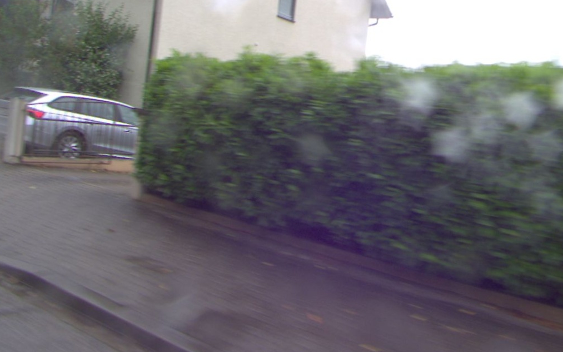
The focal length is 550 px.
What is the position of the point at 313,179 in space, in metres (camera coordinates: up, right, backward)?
(-0.04, 0.34, -5.86)

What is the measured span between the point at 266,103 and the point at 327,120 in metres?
0.90

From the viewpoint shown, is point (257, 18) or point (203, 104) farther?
point (257, 18)

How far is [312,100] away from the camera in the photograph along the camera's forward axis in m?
5.85

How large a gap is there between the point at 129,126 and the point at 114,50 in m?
4.41

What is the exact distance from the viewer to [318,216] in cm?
574

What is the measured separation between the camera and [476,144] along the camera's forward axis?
15.2ft

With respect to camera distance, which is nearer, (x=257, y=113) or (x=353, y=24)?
(x=257, y=113)

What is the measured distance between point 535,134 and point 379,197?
159 centimetres

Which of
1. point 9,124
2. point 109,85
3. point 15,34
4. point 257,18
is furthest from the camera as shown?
point 257,18

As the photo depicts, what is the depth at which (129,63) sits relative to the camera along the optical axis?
17.0 meters

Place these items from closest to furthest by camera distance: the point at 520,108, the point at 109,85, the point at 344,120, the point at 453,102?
the point at 520,108 < the point at 453,102 < the point at 344,120 < the point at 109,85

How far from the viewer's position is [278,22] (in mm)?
19745

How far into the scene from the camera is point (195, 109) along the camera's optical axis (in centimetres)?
707

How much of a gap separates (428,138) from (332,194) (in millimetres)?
1240

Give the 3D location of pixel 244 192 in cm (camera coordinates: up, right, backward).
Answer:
(-17, -41, -652)

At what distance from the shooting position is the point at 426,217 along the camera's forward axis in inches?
197

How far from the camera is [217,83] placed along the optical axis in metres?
6.98

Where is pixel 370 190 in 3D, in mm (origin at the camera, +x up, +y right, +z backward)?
(-141, 880, -5379)

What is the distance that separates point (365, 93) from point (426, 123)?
30.4 inches

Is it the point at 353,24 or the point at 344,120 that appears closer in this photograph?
the point at 344,120

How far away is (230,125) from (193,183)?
0.93m

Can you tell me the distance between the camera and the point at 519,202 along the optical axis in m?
4.47
